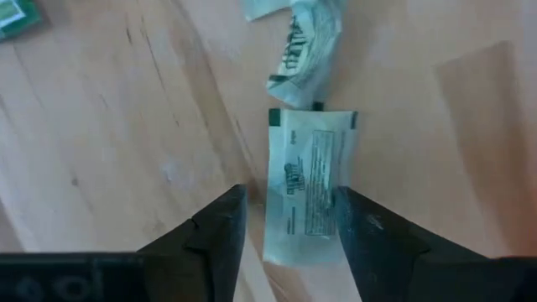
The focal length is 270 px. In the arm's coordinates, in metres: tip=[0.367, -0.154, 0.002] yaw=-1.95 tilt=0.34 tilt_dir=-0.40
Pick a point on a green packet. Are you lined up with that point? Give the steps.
Green packet: at (19, 13)
Going straight down, the gripper lands at: (295, 201)
Gap right in the image ≈ -0.099 m
Gap up in the image ≈ 0.069 m
Image right, in the arm's axes = (cos(yaw), sin(yaw)) = (cos(-1.95), sin(-1.95)) = (-0.370, -0.929)
Image up, in the arm's axes = (-sin(yaw), cos(yaw)) = (0.929, -0.370)
Move = gap right × image right + gap up × image up = -0.099 × (-0.370, -0.929) + 0.069 × (0.929, -0.370) = (0.101, 0.066) m
Goal = tip + move = (0.367, -0.154) + (0.101, 0.066) = (0.468, -0.088) m
Distance to move = √(0.101² + 0.066²) = 0.121 m
Lined up (within 0.02 m)? 0.121 ≥ 0.02, so no
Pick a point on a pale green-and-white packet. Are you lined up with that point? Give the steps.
Pale green-and-white packet: at (312, 137)
Going straight down, the gripper lands at: (295, 201)
Gap right in the image ≈ 0.007 m
Gap up in the image ≈ 0.025 m
Image right, in the arm's axes = (cos(yaw), sin(yaw)) = (cos(-1.95), sin(-1.95)) = (-0.370, -0.929)
Image up, in the arm's axes = (-sin(yaw), cos(yaw)) = (0.929, -0.370)
Move = gap right × image right + gap up × image up = 0.007 × (-0.370, -0.929) + 0.025 × (0.929, -0.370) = (0.021, -0.016) m
Goal = tip + move = (0.367, -0.154) + (0.021, -0.016) = (0.388, -0.170) m
Distance to move = √(0.021² + (-0.016)²) = 0.026 m
Lined up (within 0.02 m)? 0.026 ≥ 0.02, so no
